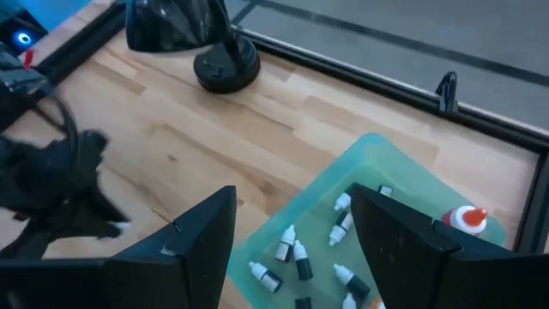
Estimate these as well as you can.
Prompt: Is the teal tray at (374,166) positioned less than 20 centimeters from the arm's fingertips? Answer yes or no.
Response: No

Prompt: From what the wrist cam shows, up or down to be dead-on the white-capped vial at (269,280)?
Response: down

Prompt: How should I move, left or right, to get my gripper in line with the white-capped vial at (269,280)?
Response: left

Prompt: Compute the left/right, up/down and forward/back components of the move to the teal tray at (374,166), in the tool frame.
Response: 13.9 centimeters right, 10.9 centimeters down, 28.6 centimeters forward

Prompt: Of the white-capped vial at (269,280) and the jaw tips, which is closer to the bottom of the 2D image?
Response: The white-capped vial at (269,280)

